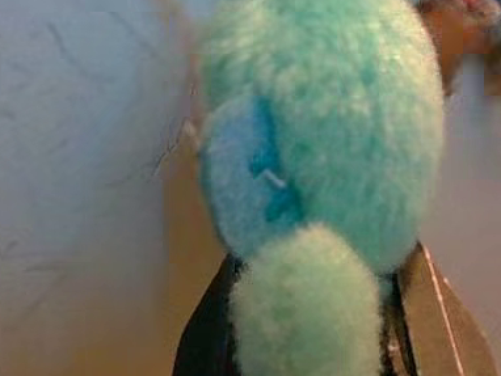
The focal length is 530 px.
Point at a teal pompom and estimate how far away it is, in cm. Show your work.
Position in the image: (307, 315)
Opposite edges: (238, 341), (378, 341)
Apparent span = 378 − 238 = 140 px
Physical span ≈ 1.7 cm
Depth = focal length × physical span ÷ apparent span = 530 × 1.7 ÷ 140 = 6.4 cm
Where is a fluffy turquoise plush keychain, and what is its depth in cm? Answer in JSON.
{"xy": [321, 146], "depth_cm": 6.6}
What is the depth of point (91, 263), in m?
0.099
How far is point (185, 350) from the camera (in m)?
0.074
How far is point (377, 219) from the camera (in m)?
0.068
